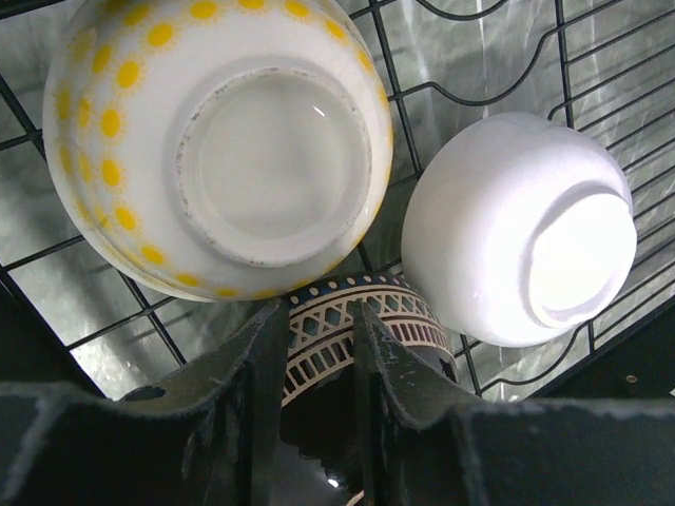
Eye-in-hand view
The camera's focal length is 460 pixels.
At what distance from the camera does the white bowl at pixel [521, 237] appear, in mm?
173
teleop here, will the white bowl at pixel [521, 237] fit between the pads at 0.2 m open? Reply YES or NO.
YES
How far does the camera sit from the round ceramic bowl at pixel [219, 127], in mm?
113
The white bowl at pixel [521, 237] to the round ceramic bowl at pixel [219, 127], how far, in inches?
4.7
